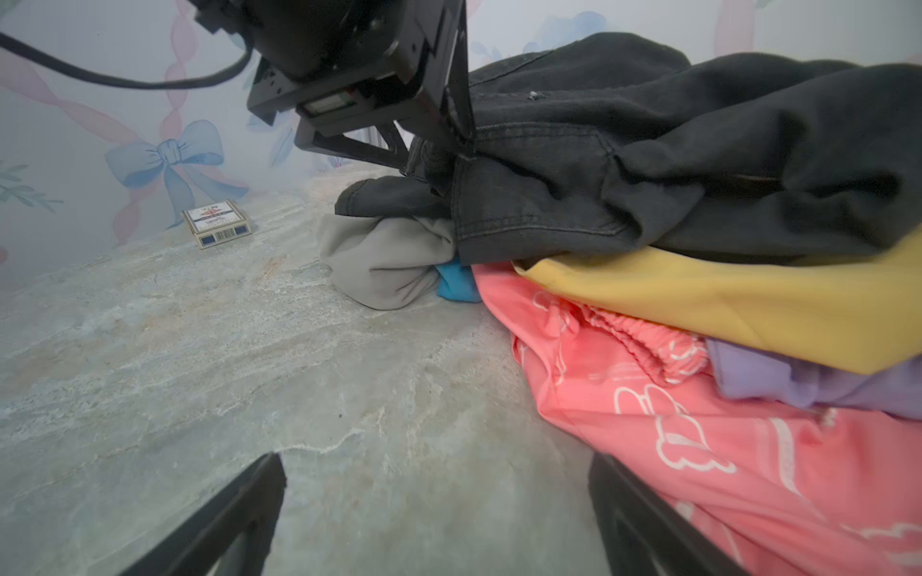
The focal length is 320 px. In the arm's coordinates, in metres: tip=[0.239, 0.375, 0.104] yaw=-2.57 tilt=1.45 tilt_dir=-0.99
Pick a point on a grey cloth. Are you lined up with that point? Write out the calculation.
Grey cloth: at (382, 255)
Going straight down, the gripper lands: below the picture
Gap right in the picture ≈ -0.046 m
Gap up in the picture ≈ 0.197 m
Picture right, in the arm's axes = (cos(yaw), sin(yaw)) = (cos(-2.57), sin(-2.57)) = (-0.841, -0.541)
Picture up, in the arm's axes = (-sin(yaw), cos(yaw)) = (0.541, -0.841)
Move = gap right × picture right + gap up × picture up = -0.046 × (-0.841, -0.541) + 0.197 × (0.541, -0.841) = (0.145, -0.141) m
Goal = tip + move = (0.239, 0.375) + (0.145, -0.141) = (0.384, 0.234) m
Length of the move = √(0.145² + (-0.141)²) = 0.202 m
Lined up (within 0.02 m)? 0.202 ≥ 0.02, so no
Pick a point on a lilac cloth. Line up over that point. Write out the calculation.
Lilac cloth: at (750, 373)
Going straight down, the gripper lands: below the picture
Gap right in the picture ≈ 0.167 m
Gap up in the picture ≈ 0.067 m
Picture right, in the arm's axes = (cos(yaw), sin(yaw)) = (cos(-2.57), sin(-2.57)) = (-0.841, -0.541)
Picture up, in the arm's axes = (-sin(yaw), cos(yaw)) = (0.541, -0.841)
Move = gap right × picture right + gap up × picture up = 0.167 × (-0.841, -0.541) + 0.067 × (0.541, -0.841) = (-0.104, -0.147) m
Goal = tip + move = (0.239, 0.375) + (-0.104, -0.147) = (0.135, 0.228) m
Length of the move = √((-0.104)² + (-0.147)²) = 0.180 m
Already lined up (within 0.02 m)? 0.180 ≥ 0.02, so no
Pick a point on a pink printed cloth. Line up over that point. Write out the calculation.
Pink printed cloth: at (795, 485)
Going straight down, the gripper lands: below the picture
Gap right in the picture ≈ 0.168 m
Gap up in the picture ≈ 0.027 m
Picture right, in the arm's axes = (cos(yaw), sin(yaw)) = (cos(-2.57), sin(-2.57)) = (-0.841, -0.541)
Picture up, in the arm's axes = (-sin(yaw), cos(yaw)) = (0.541, -0.841)
Move = gap right × picture right + gap up × picture up = 0.168 × (-0.841, -0.541) + 0.027 × (0.541, -0.841) = (-0.127, -0.114) m
Goal = tip + move = (0.239, 0.375) + (-0.127, -0.114) = (0.112, 0.261) m
Length of the move = √((-0.127)² + (-0.114)²) = 0.171 m
Already lined up (within 0.02 m)? 0.171 ≥ 0.02, so no
